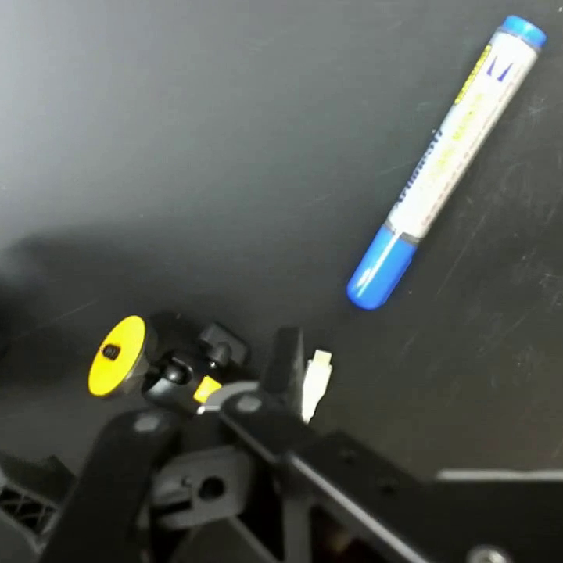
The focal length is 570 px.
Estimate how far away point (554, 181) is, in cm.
25.5
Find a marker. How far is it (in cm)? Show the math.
Pixel: (447, 159)
Edge pixels: (424, 152), (463, 176)
Size in the image = sqrt((463 - 424)^2 + (176 - 152)^2) = 46 px
True size ≈ 1.9 cm
Depth = focal length * true size / size in the image = 570 * 1.9 / 46 = 23.5 cm
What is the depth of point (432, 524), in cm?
7.5
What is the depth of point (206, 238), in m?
0.254
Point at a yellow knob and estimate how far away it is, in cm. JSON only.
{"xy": [116, 356], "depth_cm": 22.7}
